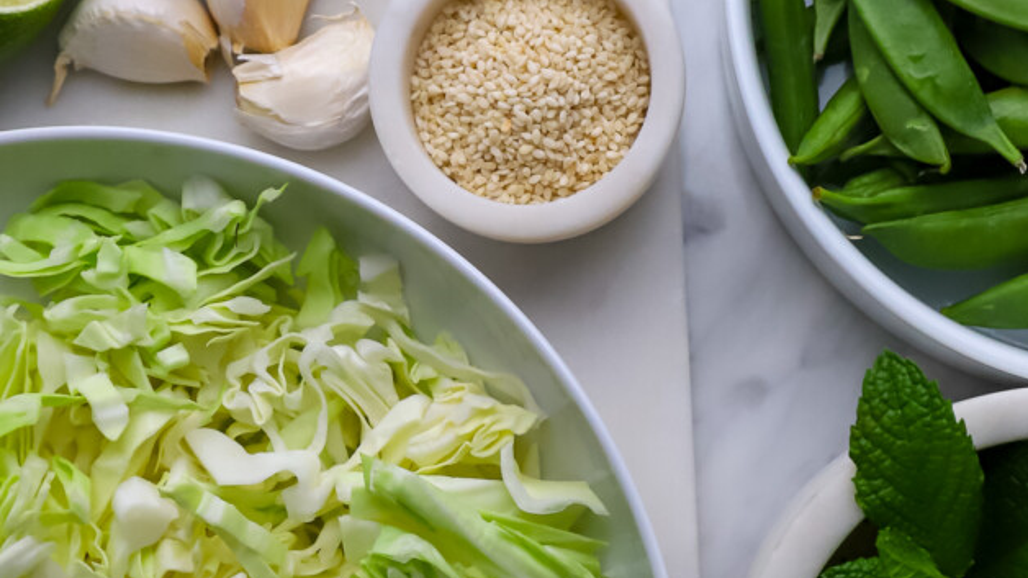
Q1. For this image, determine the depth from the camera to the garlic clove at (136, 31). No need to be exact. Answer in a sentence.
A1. That's 48 cm.

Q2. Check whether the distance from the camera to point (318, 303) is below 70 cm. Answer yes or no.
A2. yes

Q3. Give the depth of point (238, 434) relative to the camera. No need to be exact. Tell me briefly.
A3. Looks like 47 cm.

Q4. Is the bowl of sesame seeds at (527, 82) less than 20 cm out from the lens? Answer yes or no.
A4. no

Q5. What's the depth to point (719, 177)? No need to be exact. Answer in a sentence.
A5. It's about 50 cm away.

